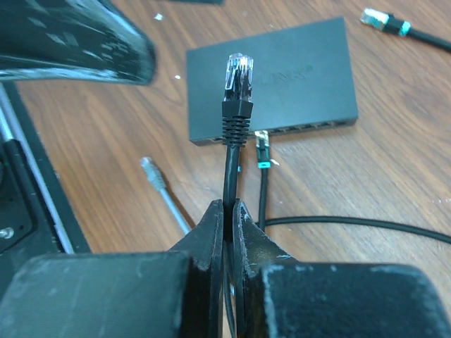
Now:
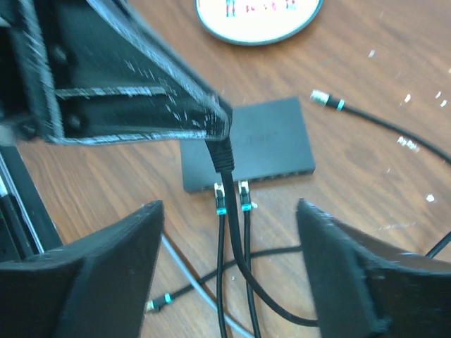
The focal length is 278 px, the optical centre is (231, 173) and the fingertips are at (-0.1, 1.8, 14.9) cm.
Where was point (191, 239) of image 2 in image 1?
[198, 199]
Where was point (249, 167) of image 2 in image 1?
[270, 115]
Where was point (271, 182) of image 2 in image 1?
[298, 134]
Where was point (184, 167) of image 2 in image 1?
[192, 113]
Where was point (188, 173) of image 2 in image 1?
[196, 121]
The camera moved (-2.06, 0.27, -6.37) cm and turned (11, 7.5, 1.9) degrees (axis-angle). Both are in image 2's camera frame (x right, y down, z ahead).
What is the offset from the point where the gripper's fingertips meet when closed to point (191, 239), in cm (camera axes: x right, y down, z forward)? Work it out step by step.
Match in image 1: (198, 199)
Lens distortion: small
With the camera's turn undone = (198, 199) rotated by (-11, -7.5, -1.9) degrees = (160, 258)
Parallax in x = 160 - 191 = -31 px
Pixels from centre = 160 - 231 = -71 px
Depth = (focal length * move right - pixels from centre * move ahead) / parallax = (278 * (-2.06) - (-71) * (-6.37)) / (-31) = (-572.68 - 452.27) / (-31) = -1024.95 / (-31) = 33.1 cm
Right of the camera = (x - centre x) * depth / focal length = (191 - 231) * 33.1 / 278 = -4.8 cm
Down from the camera = (y - centre y) * depth / focal length = (239 - 173) * 33.1 / 278 = 7.9 cm
Offset = (right, down, depth) - fingertips = (-4.8, 7.9, 33.1) - (-0.1, 1.8, 14.9) = (-4.7, 6.1, 18.2) cm
Would closing now pinch that exact spot? no
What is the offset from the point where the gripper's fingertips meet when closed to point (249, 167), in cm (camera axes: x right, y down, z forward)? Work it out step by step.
Match in image 1: (270, 115)
Lens distortion: small
With the camera's turn undone = (270, 115) rotated by (-11, -7.5, -1.9) degrees = (232, 169)
Parallax in x = 232 - 249 = -17 px
Pixels from centre = 232 - 231 = 1 px
Depth = (focal length * move right - pixels from centre * move ahead) / parallax = (278 * (-2.06) - 1 * (-6.37)) / (-17) = (-572.68 - (-6.37)) / (-17) = -566.31 / (-17) = 33.3 cm
Right of the camera = (x - centre x) * depth / focal length = (249 - 231) * 33.3 / 278 = 2.2 cm
Down from the camera = (y - centre y) * depth / focal length = (167 - 173) * 33.3 / 278 = -0.7 cm
Offset = (right, down, depth) - fingertips = (2.2, -0.7, 33.3) - (-0.1, 1.8, 14.9) = (2.3, -2.5, 18.4) cm
Would closing now pinch that exact spot? no
